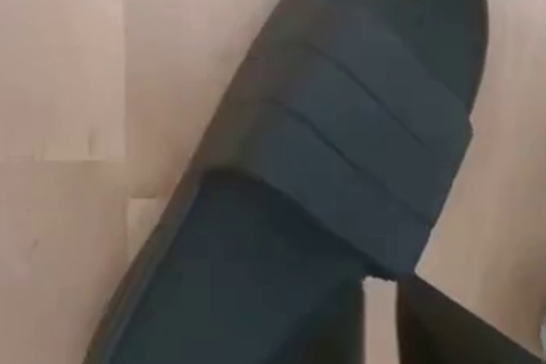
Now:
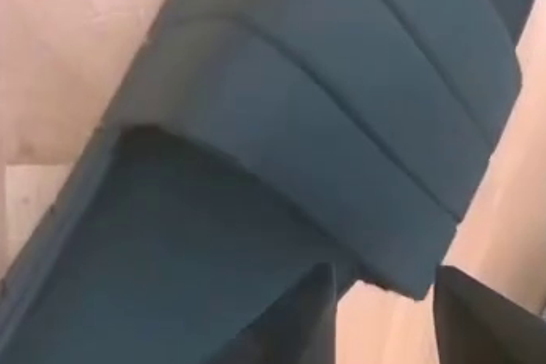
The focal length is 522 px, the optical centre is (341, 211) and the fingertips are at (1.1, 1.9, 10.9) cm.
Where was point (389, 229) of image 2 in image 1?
[382, 231]
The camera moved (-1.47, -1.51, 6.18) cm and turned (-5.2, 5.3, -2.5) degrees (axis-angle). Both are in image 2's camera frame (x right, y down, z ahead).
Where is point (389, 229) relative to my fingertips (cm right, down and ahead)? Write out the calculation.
Same point in image 1: (382, 231)
Lens distortion: small
Without the rotation = (382, 231) rotated by (5.2, -5.3, 2.5) degrees = (334, 184)
Parallax in x = 334 − 389 = -55 px
Pixels from centre = 334 − 341 = -7 px
Depth = (focal length × move right − pixels from centre × move ahead) / parallax = (522 × (-1.47) − (-7) × 6.18) / (-55) = (-767.34 − (-43.26)) / (-55) = -724.08 / (-55) = 13.2 cm
Right of the camera = (x − centre x) × depth / focal length = (389 − 341) × 13.2 / 522 = 1.2 cm
Down from the camera = (y − centre y) × depth / focal length = (229 − 211) × 13.2 / 522 = 0.5 cm
From the fingertips = (right, down, depth) − fingertips = (1.2, 0.5, 13.2) − (1.1, 1.9, 10.9) = (0.1, -1.4, 2.3) cm
If I closed now, would that point be between the fingertips? no
